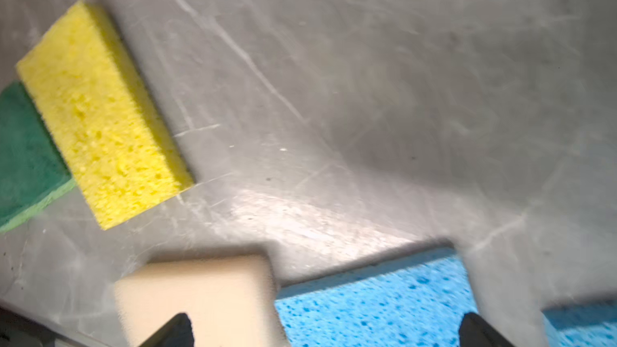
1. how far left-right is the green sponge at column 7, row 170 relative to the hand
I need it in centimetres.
left by 23.9 cm
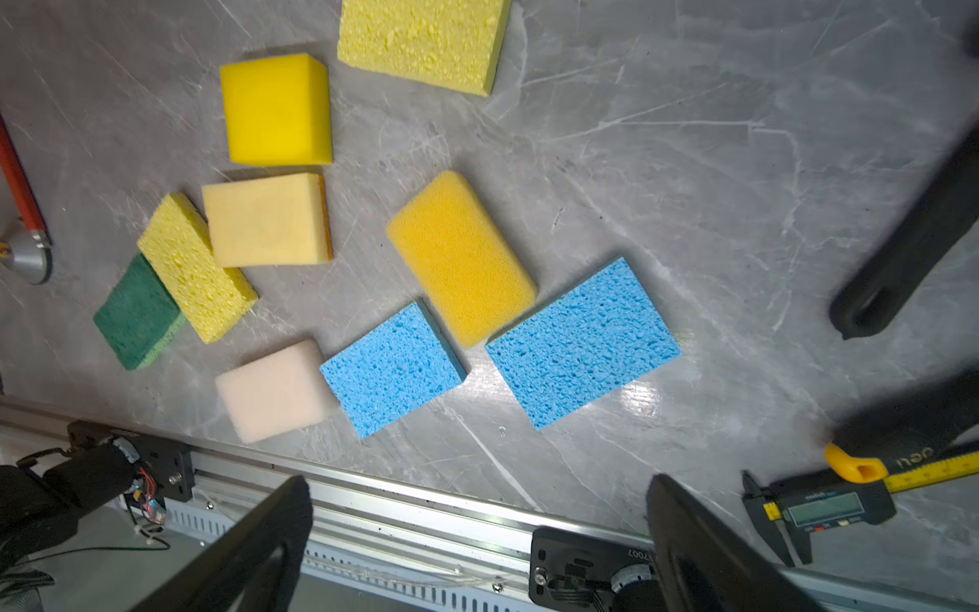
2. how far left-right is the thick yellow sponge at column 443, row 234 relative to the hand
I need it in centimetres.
left by 3.0 cm
